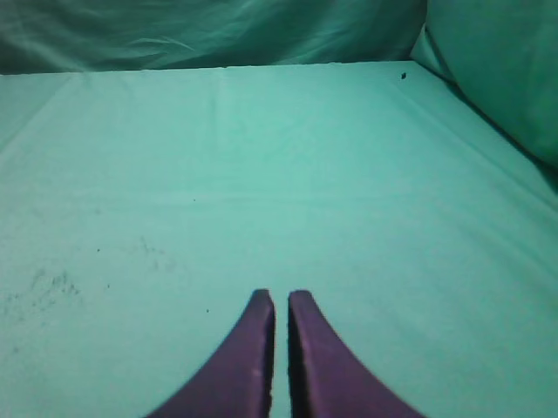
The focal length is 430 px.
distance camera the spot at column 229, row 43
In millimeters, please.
707 millimeters
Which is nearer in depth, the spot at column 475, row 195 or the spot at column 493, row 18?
The spot at column 475, row 195
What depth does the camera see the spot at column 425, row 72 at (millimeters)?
649 millimeters
